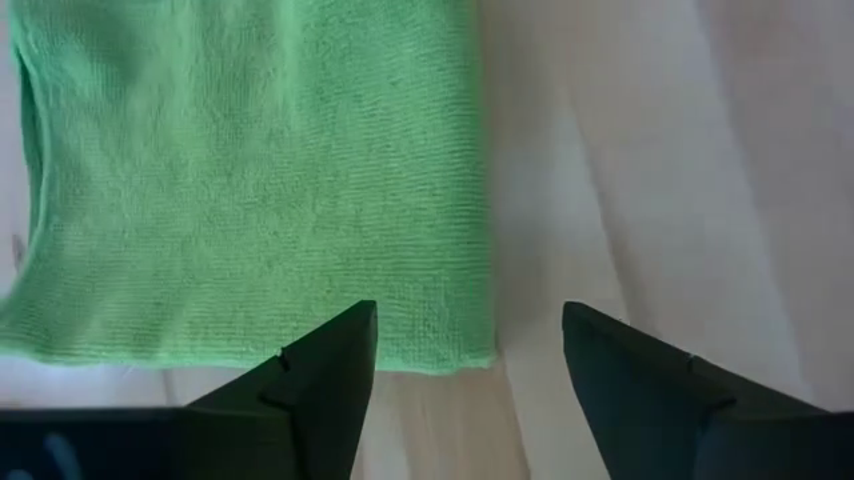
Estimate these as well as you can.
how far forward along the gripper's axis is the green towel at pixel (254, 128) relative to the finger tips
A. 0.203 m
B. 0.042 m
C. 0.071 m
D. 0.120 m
C
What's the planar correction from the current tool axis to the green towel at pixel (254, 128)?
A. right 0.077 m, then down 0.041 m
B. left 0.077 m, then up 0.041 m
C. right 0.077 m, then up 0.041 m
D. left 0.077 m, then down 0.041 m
B
